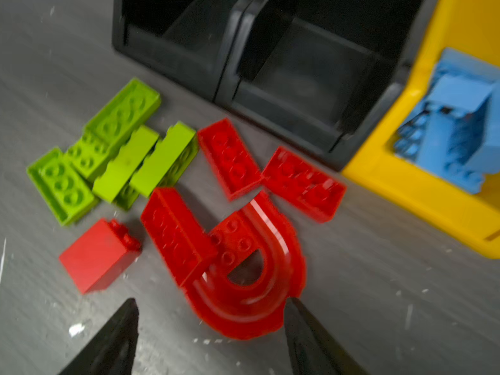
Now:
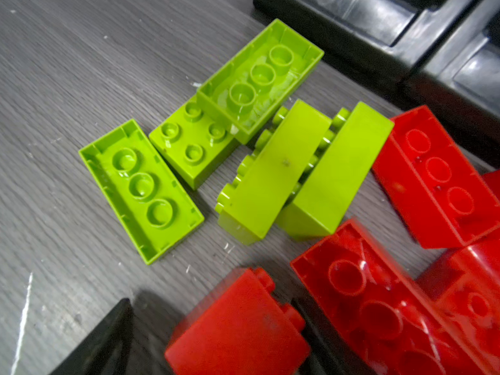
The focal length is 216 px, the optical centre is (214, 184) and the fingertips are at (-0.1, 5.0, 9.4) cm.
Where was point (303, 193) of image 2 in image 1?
[136, 176]
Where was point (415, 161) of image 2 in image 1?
[217, 151]
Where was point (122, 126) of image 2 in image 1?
[51, 151]
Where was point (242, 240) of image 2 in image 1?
[119, 207]
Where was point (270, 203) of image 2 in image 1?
[118, 183]
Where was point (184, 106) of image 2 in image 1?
[82, 136]
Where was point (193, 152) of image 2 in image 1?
[86, 161]
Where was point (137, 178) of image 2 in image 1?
[59, 180]
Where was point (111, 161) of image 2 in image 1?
[45, 171]
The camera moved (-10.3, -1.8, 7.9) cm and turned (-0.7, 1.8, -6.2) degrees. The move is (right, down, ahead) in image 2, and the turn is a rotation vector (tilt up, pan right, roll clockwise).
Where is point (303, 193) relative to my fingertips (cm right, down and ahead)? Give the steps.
Same point in image 1: (136, 176)
Lens distortion: small
Without the rotation = (136, 176) rotated by (0.7, -1.8, 6.2) degrees = (130, 164)
Disparity in x = 130 − 303 = -173 px
Pixels from centre = 130 − 214 = -84 px
Depth = (focal length × move right − pixels from centre × move ahead) / disparity = (216 × (-10.3) − (-84) × 7.9) / (-173) = (-2224.8 − (-663.6)) / (-173) = -1561.2 / (-173) = 9.0 cm
Right of the camera = (x − centre x) × depth / focal length = (303 − 214) × 9.0 / 216 = 3.7 cm
Down from the camera = (y − centre y) × depth / focal length = (193 − 184) × 9.0 / 216 = 0.4 cm
From the fingertips = (right, down, depth) − fingertips = (3.7, 0.4, 9.0) − (-0.1, 5.0, 9.4) = (3.8, -4.6, -0.4) cm
Between the fingers? no
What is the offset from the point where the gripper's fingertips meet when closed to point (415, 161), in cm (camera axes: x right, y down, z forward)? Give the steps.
Same point in image 1: (217, 151)
Lens distortion: small
Without the rotation = (217, 151) rotated by (0.7, -1.8, 6.2) degrees = (214, 148)
Disparity in x = 214 − 415 = -201 px
Pixels from centre = 214 − 214 = 0 px
Depth = (focal length × move right − pixels from centre × move ahead) / disparity = (216 × (-10.3) − 0 × 7.9) / (-201) = (-2224.8 − 0) / (-201) = -2224.8 / (-201) = 11.1 cm
Right of the camera ≈ 10.5 cm
Down from the camera ≈ -1.1 cm
From the fingertips = (right, down, depth) − fingertips = (10.5, -1.1, 11.1) − (-0.1, 5.0, 9.4) = (10.6, -6.1, 1.7) cm
Between the fingers? no
